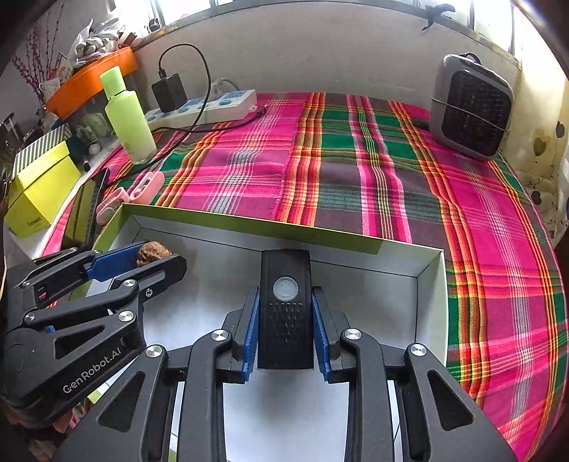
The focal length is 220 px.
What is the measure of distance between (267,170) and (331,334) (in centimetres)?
16.3

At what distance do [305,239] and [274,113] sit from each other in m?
0.24

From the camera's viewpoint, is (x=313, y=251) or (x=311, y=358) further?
(x=313, y=251)

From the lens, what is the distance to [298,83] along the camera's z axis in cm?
37.9

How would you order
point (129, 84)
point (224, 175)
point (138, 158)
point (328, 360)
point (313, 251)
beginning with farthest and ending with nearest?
1. point (129, 84)
2. point (138, 158)
3. point (224, 175)
4. point (313, 251)
5. point (328, 360)

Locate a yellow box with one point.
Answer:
[39, 192]

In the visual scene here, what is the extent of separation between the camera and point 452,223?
147mm

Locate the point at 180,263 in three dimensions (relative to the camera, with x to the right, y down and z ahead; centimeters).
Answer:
(-6.6, 1.6, 13.0)

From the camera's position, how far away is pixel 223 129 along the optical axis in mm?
260

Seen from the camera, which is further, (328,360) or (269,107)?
(269,107)

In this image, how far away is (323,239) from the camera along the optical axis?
0.12m

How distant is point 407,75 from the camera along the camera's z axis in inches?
11.81

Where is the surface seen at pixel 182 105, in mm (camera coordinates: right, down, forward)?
(-181, -241, 312)

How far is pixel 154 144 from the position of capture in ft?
0.84

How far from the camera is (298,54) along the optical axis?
32.5cm

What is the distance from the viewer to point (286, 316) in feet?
0.33

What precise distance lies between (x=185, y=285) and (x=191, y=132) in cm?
22.8

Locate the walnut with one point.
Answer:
(153,253)

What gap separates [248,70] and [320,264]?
45.5cm
